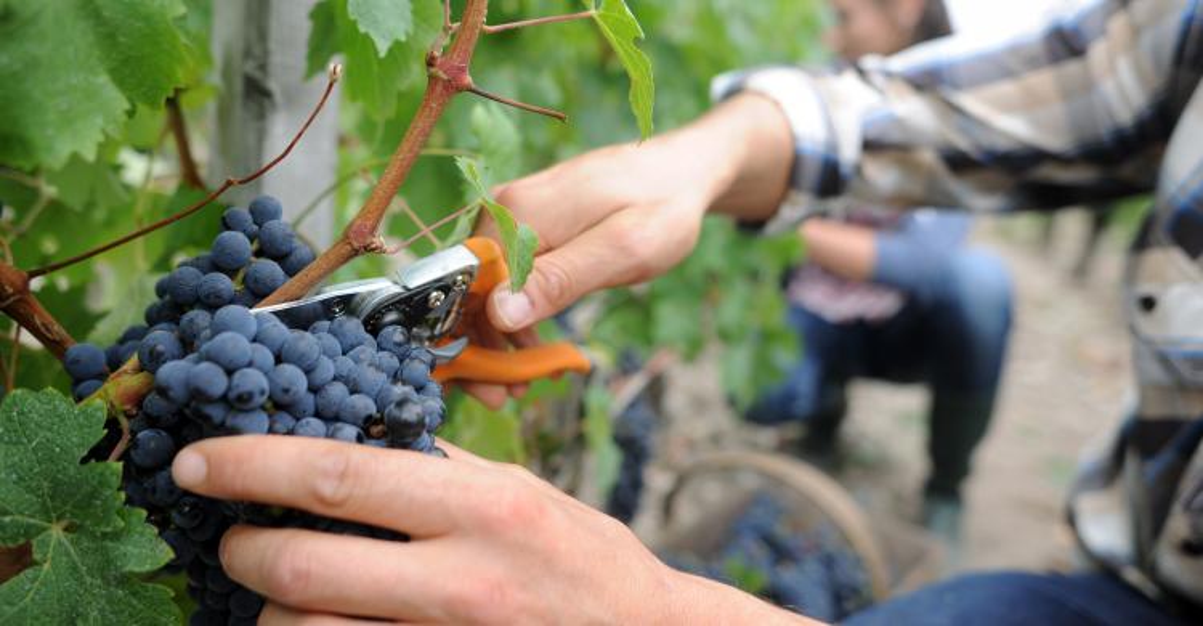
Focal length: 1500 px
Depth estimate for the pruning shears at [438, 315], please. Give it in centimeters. 80.9 cm
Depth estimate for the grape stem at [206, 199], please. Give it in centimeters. 76.5 cm
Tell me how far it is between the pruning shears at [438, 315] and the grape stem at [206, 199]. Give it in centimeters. 13.5 cm
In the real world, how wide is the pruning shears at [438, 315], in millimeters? 72 mm
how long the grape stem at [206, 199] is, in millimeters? 186 mm
